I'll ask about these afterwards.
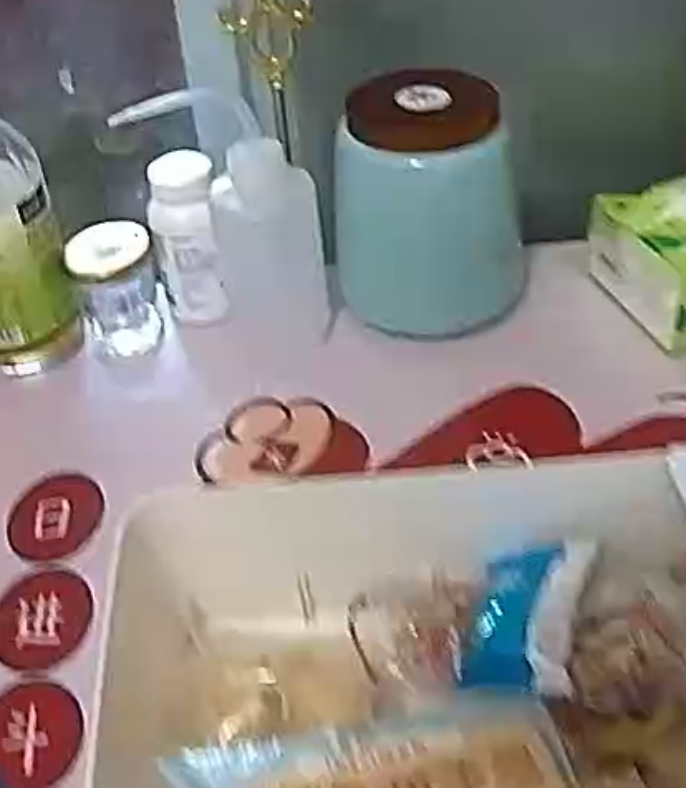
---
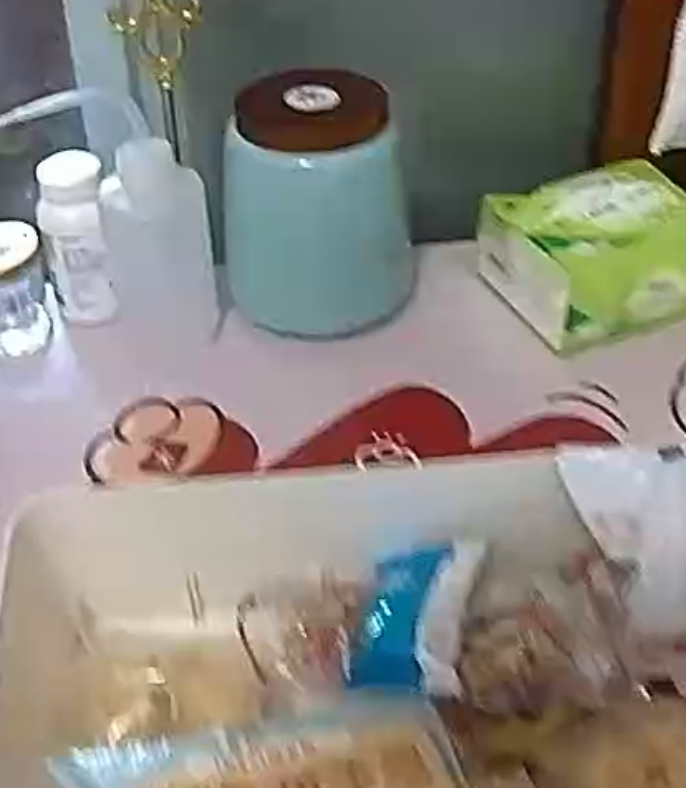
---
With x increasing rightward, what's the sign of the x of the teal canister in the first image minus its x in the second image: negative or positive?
Positive
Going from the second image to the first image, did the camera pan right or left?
Left
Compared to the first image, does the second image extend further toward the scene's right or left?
Right
